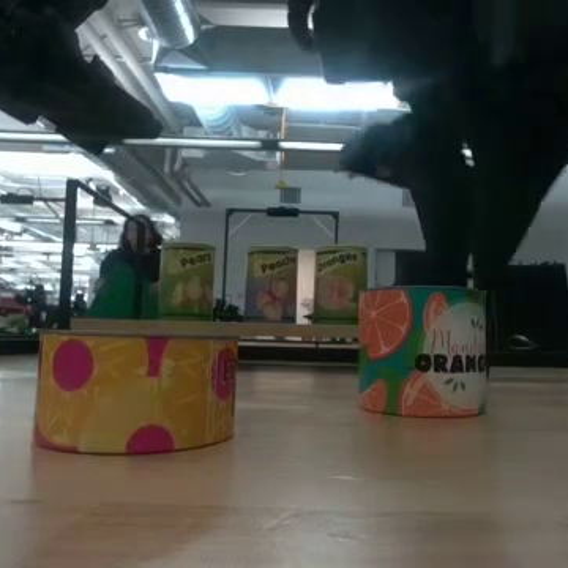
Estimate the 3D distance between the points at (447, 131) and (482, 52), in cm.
4.7
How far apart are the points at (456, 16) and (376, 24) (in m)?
0.040
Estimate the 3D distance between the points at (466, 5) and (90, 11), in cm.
28.8
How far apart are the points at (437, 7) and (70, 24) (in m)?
0.277
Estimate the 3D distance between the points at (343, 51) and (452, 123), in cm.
7.4
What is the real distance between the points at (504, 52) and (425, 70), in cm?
3.7
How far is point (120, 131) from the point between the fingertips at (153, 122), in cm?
2.7
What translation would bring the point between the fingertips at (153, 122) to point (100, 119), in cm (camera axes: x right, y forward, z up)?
-2.8, -1.3, -0.2
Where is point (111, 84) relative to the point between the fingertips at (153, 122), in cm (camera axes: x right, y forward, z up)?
-2.0, -1.6, 1.8
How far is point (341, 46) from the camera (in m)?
0.216
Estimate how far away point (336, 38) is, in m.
0.218
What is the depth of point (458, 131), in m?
0.259
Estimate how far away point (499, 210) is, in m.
0.220
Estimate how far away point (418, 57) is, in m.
0.237
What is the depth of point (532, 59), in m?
0.208
